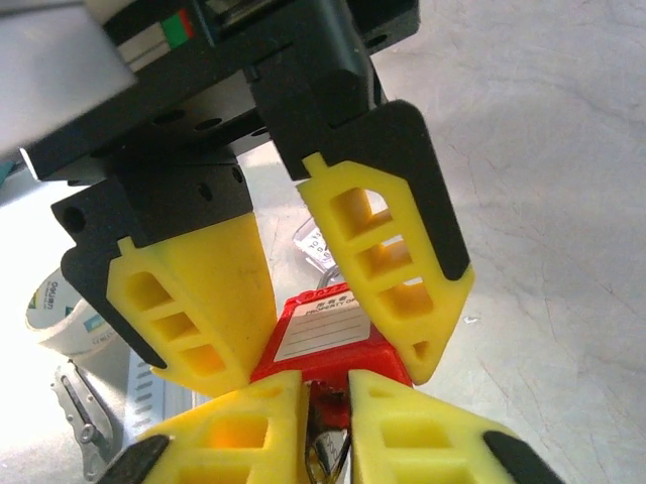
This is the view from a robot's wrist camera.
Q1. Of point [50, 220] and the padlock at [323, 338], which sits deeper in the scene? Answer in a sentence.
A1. Of point [50, 220] and the padlock at [323, 338], the one with the larger depth is point [50, 220].

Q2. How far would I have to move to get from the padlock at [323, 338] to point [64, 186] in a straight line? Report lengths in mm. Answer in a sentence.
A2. The 3D distance between the padlock at [323, 338] and point [64, 186] comes to 673 mm.

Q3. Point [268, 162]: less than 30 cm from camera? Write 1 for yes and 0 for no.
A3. 0

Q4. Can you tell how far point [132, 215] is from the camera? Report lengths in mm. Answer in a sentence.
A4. The distance from the camera to point [132, 215] is 83 mm.

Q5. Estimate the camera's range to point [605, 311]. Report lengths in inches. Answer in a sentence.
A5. In this image, the depth of point [605, 311] is roughly 10.2 in.

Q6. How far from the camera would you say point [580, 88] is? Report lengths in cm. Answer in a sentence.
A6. In this image, the depth of point [580, 88] is roughly 37.3 cm.

